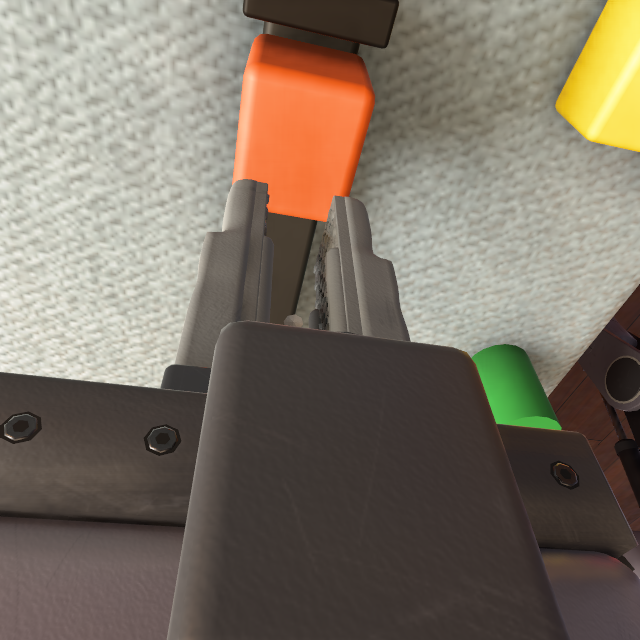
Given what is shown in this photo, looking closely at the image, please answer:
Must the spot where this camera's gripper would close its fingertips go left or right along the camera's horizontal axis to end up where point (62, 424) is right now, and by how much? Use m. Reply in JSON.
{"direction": "left", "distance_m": 0.026}

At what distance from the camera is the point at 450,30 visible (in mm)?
209

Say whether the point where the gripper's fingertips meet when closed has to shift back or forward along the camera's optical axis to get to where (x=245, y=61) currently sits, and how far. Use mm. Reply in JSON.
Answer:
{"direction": "forward", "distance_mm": 59}

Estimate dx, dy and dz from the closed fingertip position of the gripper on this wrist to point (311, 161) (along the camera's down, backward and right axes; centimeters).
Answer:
(-2.7, -1.9, 0.5)

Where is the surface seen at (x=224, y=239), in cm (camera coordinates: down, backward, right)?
(-1.9, -11.8, -2.3)

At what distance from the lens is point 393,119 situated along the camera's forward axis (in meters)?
0.233

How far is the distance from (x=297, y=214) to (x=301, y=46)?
0.060 m

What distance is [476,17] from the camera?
206 millimetres

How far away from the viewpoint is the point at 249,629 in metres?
0.034

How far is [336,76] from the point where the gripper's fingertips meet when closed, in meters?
0.053

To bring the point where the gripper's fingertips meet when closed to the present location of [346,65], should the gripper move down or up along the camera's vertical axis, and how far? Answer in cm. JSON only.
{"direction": "up", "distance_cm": 6.1}

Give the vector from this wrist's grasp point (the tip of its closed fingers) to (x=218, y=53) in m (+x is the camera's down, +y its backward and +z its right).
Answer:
(-0.085, -0.057, -0.035)

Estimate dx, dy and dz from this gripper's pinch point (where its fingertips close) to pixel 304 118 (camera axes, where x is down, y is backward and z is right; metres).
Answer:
(-0.038, -0.009, 0.003)

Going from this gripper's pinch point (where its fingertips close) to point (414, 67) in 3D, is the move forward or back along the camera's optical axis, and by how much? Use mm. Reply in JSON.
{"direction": "forward", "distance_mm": 62}

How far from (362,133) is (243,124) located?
0.132 feet

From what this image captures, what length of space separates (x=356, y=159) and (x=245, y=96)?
43 mm

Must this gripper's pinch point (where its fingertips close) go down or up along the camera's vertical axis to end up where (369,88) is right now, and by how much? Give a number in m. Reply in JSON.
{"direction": "up", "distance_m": 0.047}

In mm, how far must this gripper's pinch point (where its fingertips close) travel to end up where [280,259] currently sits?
103

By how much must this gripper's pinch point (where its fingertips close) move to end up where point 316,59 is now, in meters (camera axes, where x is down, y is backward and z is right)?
(-0.061, -0.017, 0.007)

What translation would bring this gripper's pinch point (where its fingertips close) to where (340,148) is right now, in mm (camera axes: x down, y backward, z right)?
(-30, -16, 16)
